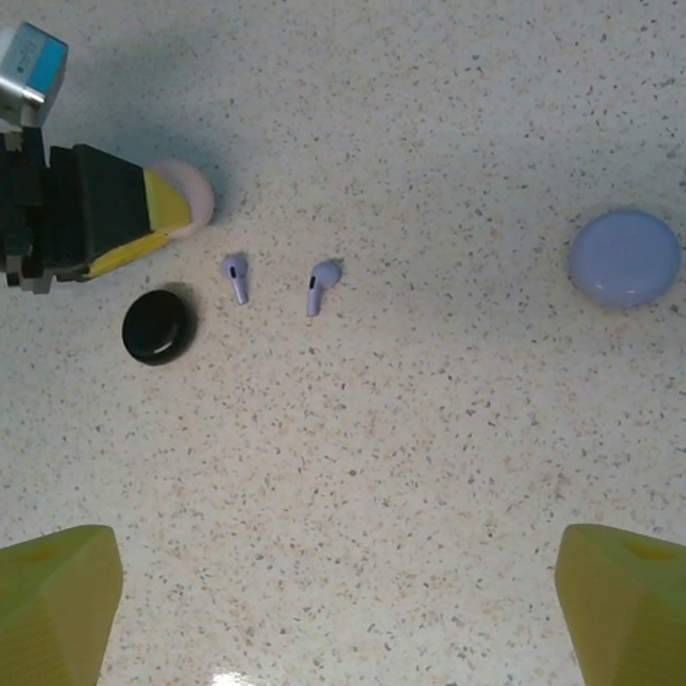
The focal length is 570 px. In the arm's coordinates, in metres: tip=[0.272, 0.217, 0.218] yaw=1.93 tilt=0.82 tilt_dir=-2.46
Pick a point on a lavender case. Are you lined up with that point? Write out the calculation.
Lavender case: at (624, 258)
Where the gripper would land if lowered vertically: (474, 534)
Offset right in the image ≈ 0.083 m
Offset up in the image ≈ 0.125 m
Image right, in the arm's axes = (cos(yaw), sin(yaw)) = (cos(1.93), sin(1.93)) = (-0.352, 0.936)
Image up, in the arm's axes = (-sin(yaw), cos(yaw)) = (-0.936, -0.352)
Move = offset right × image right + offset up × image up = 0.083 × (-0.352, 0.936) + 0.125 × (-0.936, -0.352) = (-0.146, 0.034) m
Goal = tip + move = (0.272, 0.217) + (-0.146, 0.034) = (0.126, 0.251) m
Length of the move = √((-0.146)² + 0.034²) = 0.150 m
Lined up (within 0.02 m)? 0.150 ≥ 0.02, so no
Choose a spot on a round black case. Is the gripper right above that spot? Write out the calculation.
Round black case: at (161, 329)
Where the gripper would land if lowered vertically: (474, 534)
Offset right in the image ≈ -0.177 m
Offset up in the image ≈ 0.122 m
Image right, in the arm's axes = (cos(yaw), sin(yaw)) = (cos(1.93), sin(1.93)) = (-0.352, 0.936)
Image up, in the arm's axes = (-sin(yaw), cos(yaw)) = (-0.936, -0.352)
Move = offset right × image right + offset up × image up = -0.177 × (-0.352, 0.936) + 0.122 × (-0.936, -0.352) = (-0.052, -0.209) m
Goal = tip + move = (0.272, 0.217) + (-0.052, -0.209) = (0.220, 0.008) m
Length of the move = √((-0.052)² + (-0.209)²) = 0.215 m
Lined up (within 0.02 m)? 0.215 ≥ 0.02, so no
